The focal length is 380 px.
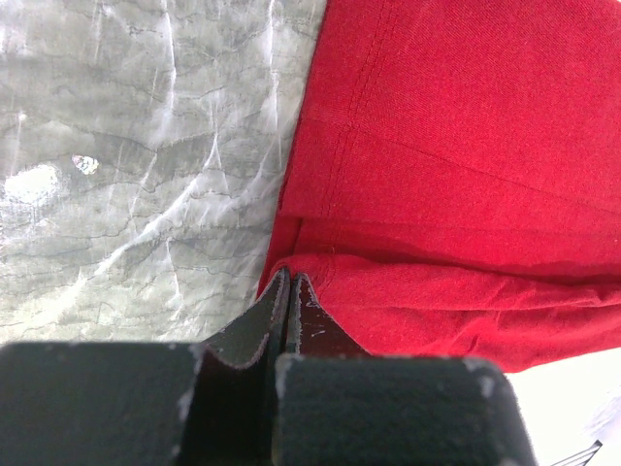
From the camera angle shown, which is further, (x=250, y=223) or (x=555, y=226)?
(x=555, y=226)

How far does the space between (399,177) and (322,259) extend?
5.2 centimetres

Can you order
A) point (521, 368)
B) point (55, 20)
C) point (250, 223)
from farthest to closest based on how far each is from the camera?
point (521, 368) > point (250, 223) > point (55, 20)

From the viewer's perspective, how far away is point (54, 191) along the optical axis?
0.401ft

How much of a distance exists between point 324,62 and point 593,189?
0.686 feet

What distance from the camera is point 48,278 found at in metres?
0.135

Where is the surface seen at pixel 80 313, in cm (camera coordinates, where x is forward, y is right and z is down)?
(14.7, -9.0, 3.0)

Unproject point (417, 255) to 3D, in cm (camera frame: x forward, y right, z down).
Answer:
(20.6, 5.9, 1.1)

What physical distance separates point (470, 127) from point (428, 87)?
0.033m

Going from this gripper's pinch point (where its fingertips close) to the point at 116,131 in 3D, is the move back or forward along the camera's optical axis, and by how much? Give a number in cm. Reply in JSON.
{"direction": "back", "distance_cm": 2.8}

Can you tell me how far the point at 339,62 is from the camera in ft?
0.453

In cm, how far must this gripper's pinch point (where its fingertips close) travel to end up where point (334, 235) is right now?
3.7

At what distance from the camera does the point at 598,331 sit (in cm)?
32.2

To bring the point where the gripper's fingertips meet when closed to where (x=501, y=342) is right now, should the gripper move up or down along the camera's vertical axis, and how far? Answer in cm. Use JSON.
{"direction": "down", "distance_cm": 5.9}

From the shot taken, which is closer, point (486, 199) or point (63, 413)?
point (63, 413)

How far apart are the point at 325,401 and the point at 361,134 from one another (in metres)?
0.139

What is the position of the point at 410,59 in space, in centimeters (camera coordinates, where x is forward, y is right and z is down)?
(14.9, 4.0, -7.0)

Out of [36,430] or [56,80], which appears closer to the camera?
[36,430]

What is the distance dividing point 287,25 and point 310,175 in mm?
55

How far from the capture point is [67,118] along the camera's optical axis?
0.114m

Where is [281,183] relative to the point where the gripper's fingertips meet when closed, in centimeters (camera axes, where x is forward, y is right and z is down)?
(0.5, -0.5, -3.9)

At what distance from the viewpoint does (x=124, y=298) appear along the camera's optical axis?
152 mm

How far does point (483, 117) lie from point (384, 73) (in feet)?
0.201

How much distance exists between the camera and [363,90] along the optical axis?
0.485 ft

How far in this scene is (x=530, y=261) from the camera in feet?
0.831

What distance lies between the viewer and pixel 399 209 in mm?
184

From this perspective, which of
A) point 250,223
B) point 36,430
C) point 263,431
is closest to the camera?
point 36,430
